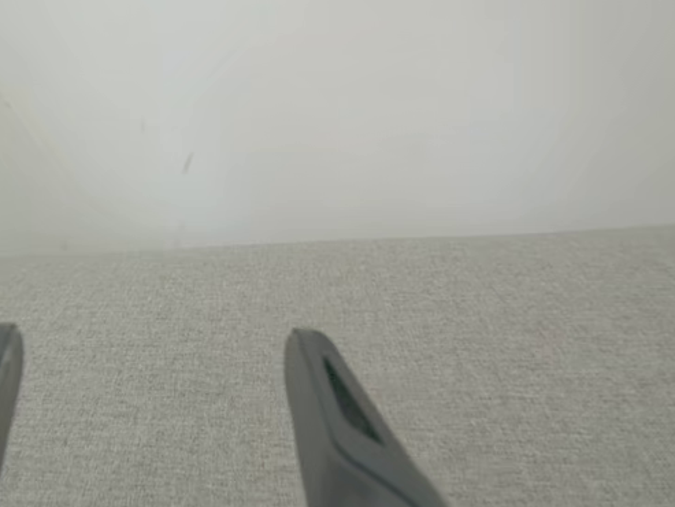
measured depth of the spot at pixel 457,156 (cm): 54.0
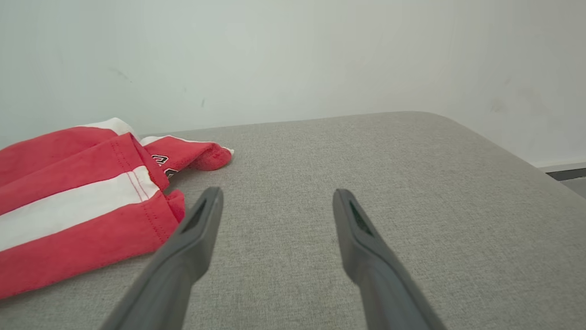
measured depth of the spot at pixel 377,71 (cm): 62.1
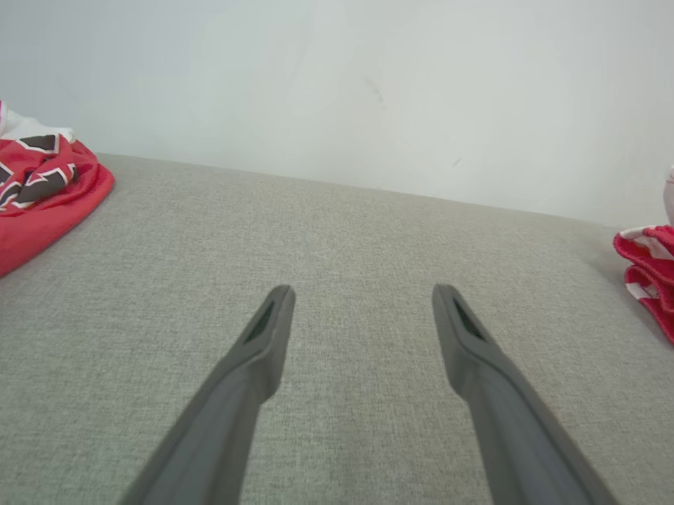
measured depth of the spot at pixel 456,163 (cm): 56.4
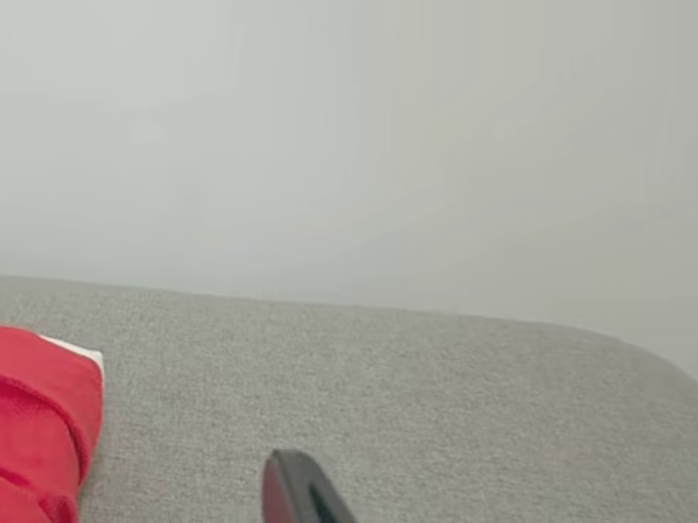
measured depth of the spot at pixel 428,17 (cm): 54.6
